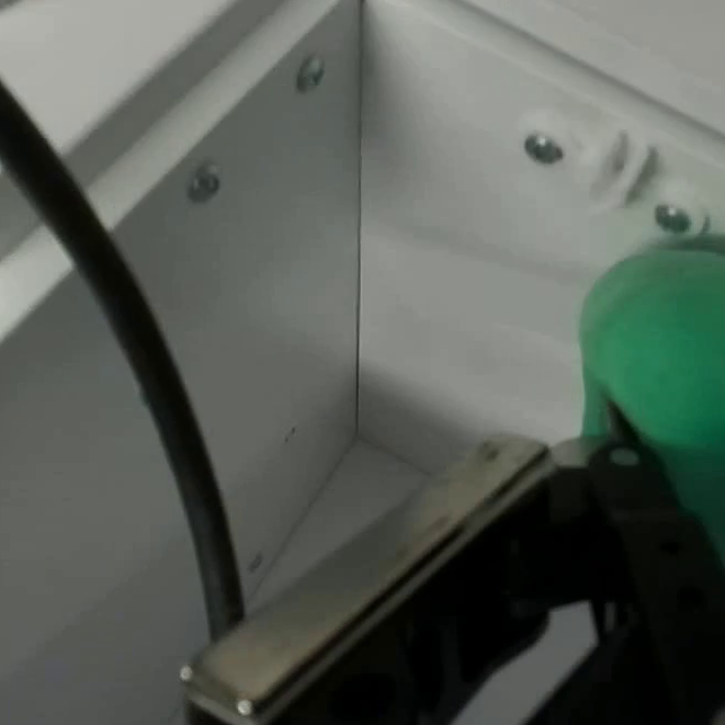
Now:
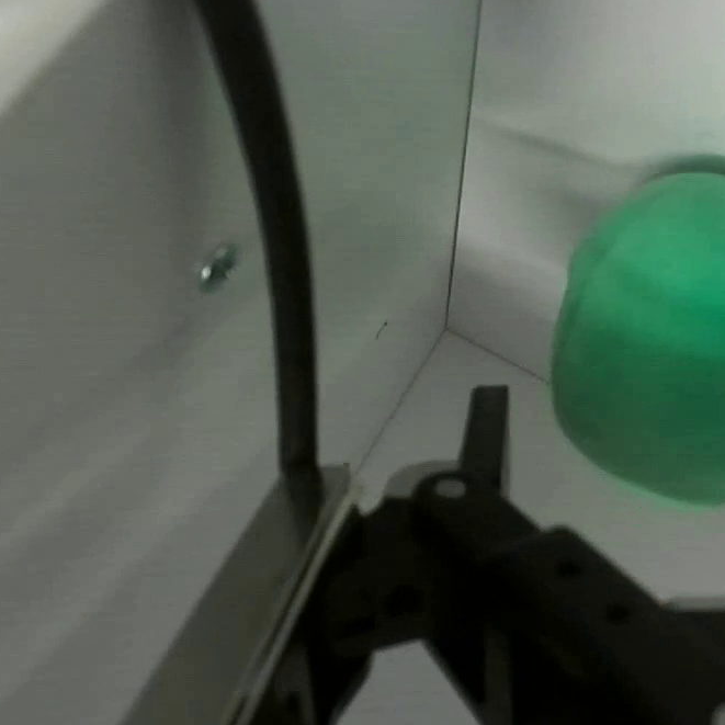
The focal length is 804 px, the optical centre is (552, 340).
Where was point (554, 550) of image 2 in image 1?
on the gripper
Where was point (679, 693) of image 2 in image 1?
on the gripper
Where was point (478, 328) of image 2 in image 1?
[383, 436]
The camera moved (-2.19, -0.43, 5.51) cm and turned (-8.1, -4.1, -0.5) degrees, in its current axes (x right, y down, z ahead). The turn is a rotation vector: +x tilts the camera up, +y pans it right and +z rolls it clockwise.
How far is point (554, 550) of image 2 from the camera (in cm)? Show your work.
Match in image 1: it moves with the camera, so can't triangulate
Estimated depth ≈ 9.5 cm
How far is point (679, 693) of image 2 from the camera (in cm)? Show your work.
Match in image 1: it moves with the camera, so can't triangulate
Estimated depth ≈ 7.2 cm
